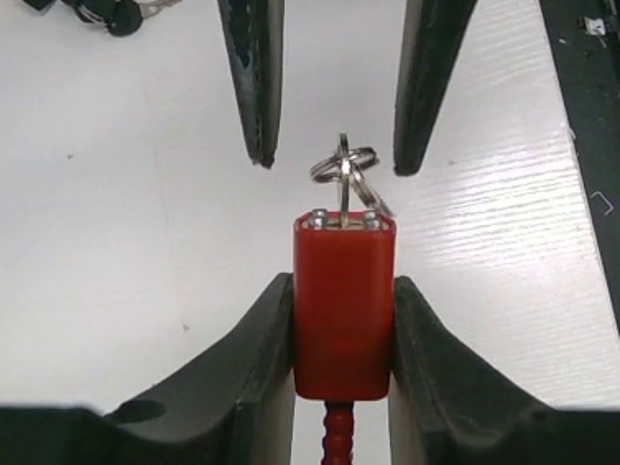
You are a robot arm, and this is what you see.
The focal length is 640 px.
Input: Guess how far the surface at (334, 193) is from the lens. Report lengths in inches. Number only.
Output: 14.5
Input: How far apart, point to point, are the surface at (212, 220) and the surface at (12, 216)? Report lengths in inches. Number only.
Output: 5.2
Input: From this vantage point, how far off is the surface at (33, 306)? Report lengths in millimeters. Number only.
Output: 406
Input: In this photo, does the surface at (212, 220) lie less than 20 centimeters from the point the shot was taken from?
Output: no
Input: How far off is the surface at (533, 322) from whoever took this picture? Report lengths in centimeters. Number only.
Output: 34.2
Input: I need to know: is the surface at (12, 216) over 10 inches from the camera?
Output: yes
